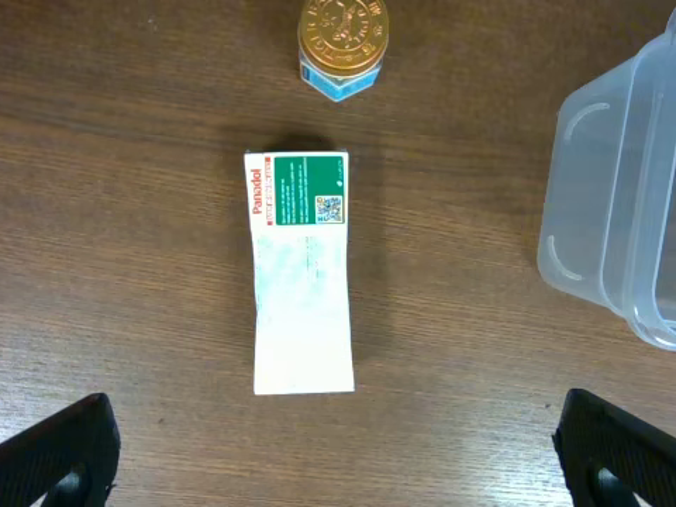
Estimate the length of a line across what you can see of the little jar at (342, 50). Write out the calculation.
True span ≈ 3.8 cm
Edge pixels: (299, 50), (385, 50)
Span in the image = 385 − 299 = 86 px
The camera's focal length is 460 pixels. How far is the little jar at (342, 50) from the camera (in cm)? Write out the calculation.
Distance = focal length × true span ÷ span in the image = 460 × 3.8 ÷ 86 = 20.3 cm
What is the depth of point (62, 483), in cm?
7.9
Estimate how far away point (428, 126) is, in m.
0.253
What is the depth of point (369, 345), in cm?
26.0
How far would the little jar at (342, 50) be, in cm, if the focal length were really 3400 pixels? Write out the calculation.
Distance = focal length × true span ÷ span in the image = 3400 × 3.8 ÷ 86 = 150.2 cm
